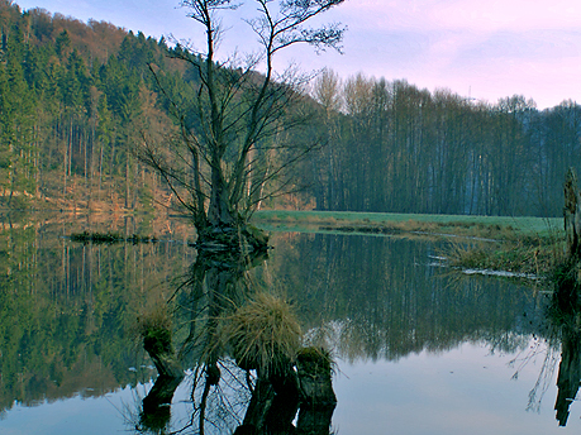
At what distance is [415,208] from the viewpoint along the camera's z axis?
5649 cm

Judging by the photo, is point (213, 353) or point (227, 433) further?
point (213, 353)

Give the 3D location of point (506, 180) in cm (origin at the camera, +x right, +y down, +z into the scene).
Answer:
(1907, -331, 5550)

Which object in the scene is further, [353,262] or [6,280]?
[353,262]

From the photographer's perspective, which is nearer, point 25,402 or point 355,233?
point 25,402

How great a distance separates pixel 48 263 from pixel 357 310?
906cm

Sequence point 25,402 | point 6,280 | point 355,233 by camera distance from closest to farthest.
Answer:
1. point 25,402
2. point 6,280
3. point 355,233

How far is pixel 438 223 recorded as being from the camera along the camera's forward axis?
129 ft

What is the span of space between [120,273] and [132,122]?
2516 inches

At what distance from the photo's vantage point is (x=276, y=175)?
1908 cm

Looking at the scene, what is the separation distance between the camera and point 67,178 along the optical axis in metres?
73.7

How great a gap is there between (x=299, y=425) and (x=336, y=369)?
1.52 meters

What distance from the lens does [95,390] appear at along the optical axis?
5.98 metres

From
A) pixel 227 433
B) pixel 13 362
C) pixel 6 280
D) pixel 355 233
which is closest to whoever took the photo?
pixel 227 433

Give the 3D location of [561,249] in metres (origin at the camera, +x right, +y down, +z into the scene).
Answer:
(5.67, 0.68, 13.03)

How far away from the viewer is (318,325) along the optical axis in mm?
8341

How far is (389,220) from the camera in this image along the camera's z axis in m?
43.5

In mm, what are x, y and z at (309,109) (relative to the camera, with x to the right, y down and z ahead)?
(1694, -8726, 53274)

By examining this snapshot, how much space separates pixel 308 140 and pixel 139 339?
160 ft

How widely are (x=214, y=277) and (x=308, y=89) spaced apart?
150 ft

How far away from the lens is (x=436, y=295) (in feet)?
38.9

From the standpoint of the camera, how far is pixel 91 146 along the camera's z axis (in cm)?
7792

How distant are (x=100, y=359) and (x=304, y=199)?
5408 cm
